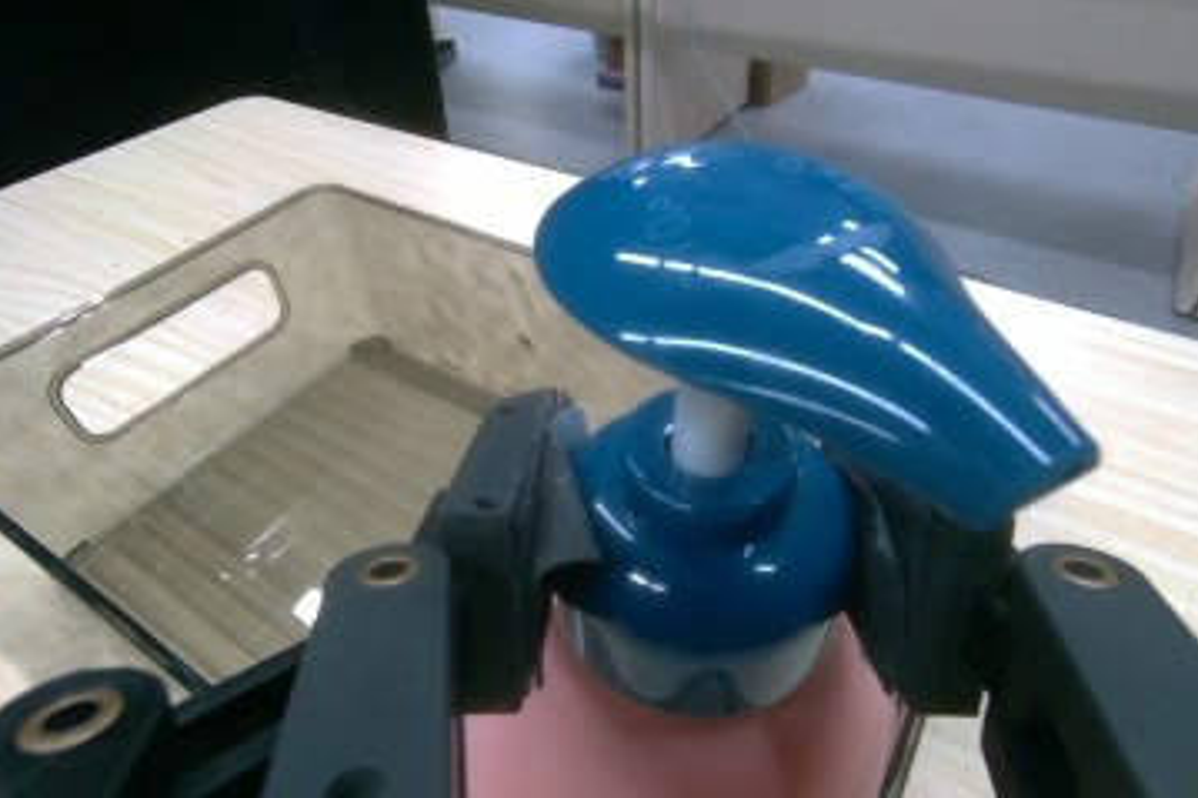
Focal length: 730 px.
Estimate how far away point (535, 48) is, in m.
2.568
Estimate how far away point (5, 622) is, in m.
0.234
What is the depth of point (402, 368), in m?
0.317
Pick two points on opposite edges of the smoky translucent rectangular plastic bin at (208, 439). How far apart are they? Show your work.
Actual size ≈ 15.8 cm
Edges: (40, 564), (500, 244)
Size in the image = √((500 - 40)² + (564 - 244)²) = 560 px
